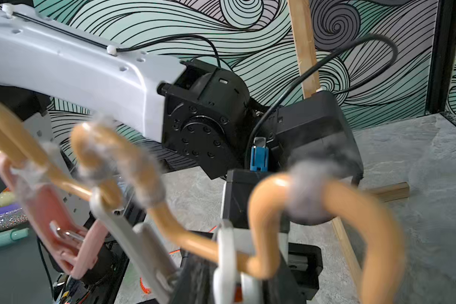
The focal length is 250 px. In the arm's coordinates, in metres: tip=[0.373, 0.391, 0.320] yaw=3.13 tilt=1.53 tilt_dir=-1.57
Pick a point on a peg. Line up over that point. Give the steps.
Peg: at (225, 259)
Spot straight below the gripper: (232, 275)
Error right in the image ≈ 0.002 m
Error up in the image ≈ -0.006 m, after correcting for the viewing angle (in raw pixels, the point is above the landing spot)
Image right, in the arm's axes = (cos(yaw), sin(yaw)) = (cos(3.13), sin(3.13)) = (-1.000, 0.012)
Image up, in the arm's axes = (-sin(yaw), cos(yaw)) = (-0.012, -1.000)
Move = error right × image right + error up × image up = 0.002 × (-1.000, 0.012) + (-0.006) × (-0.012, -1.000) = (-0.002, 0.006) m
Target = tip + move = (0.373, 0.391) + (-0.002, 0.006) = (0.371, 0.397) m
Distance to move = √((-0.002)² + 0.006²) = 0.006 m
Lined up before the move (within 0.02 m)? 0.006 < 0.02, so yes
